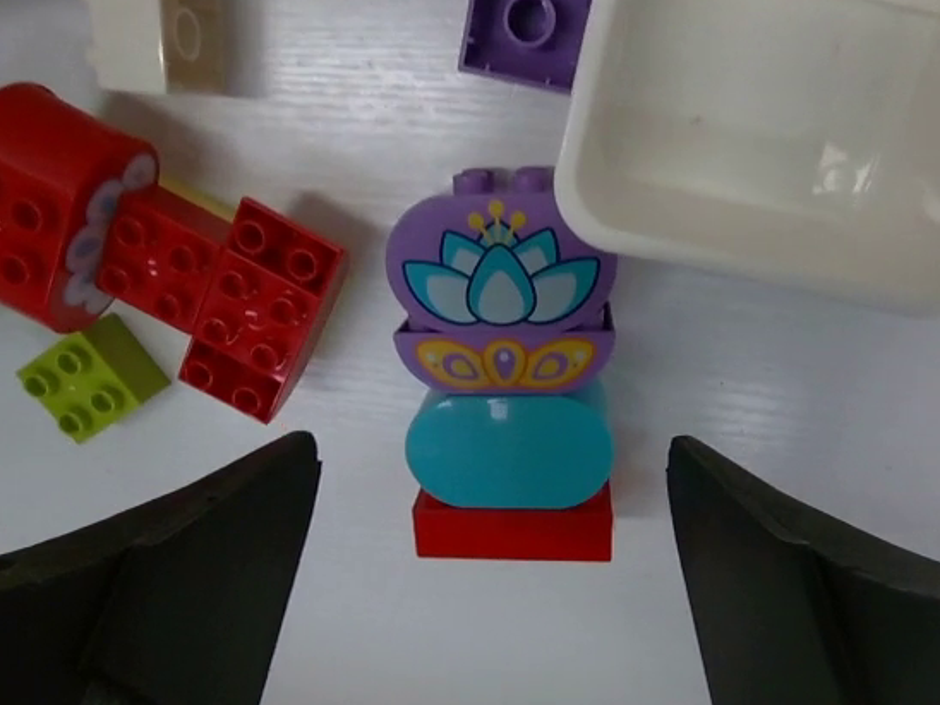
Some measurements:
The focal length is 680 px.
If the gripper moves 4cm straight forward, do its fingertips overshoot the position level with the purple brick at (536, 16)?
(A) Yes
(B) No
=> (B) No
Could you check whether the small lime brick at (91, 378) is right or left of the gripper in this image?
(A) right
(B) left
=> (B) left
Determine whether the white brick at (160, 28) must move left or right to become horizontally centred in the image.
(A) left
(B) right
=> (B) right
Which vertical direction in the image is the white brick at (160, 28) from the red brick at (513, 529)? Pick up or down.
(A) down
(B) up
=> (B) up
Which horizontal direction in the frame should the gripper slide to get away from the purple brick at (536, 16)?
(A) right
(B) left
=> (B) left
